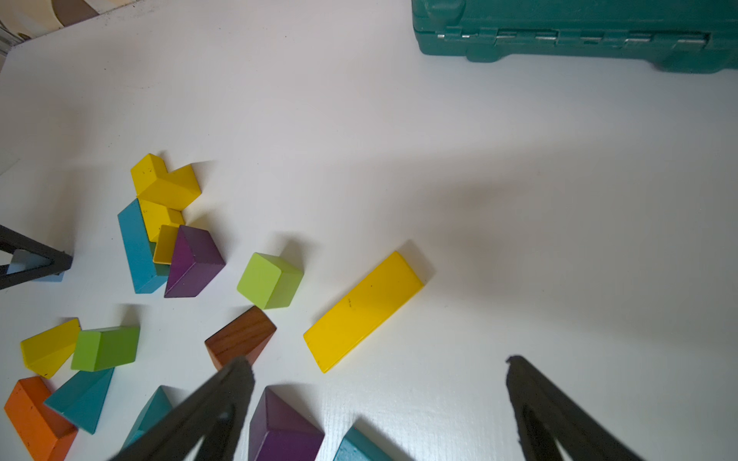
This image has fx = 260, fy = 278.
| the purple wedge at <283, 430> left or right of hand | Left. |
| hand-cam up/down offset from the gripper axis to the purple wedge at <283, 430> | Down 10.0 cm. |
| side offset from the jaws to the yellow bar at <364, 311> | Left 0.9 cm. |
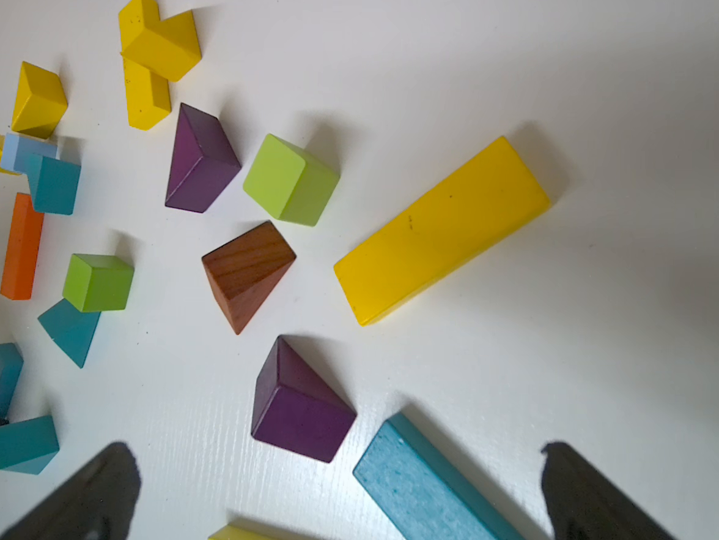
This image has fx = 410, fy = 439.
| the long teal bar at <446, 510> left or right of hand | Right. |
| hand-cam up/down offset from the gripper axis to the long teal bar at <446, 510> | Down 6.8 cm. |
| side offset from the jaws to the purple wedge at <301, 402> | Left 1.5 cm. |
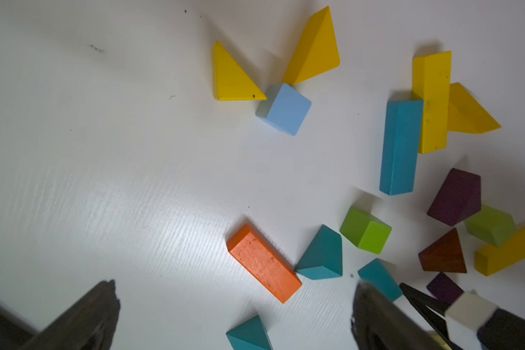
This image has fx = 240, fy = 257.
| the pale-blue cube at <284, 109> left or right of hand | Right. |
| hand-cam up/down offset from the gripper axis to the pale-blue cube at <284, 109> | Up 3.4 cm. |
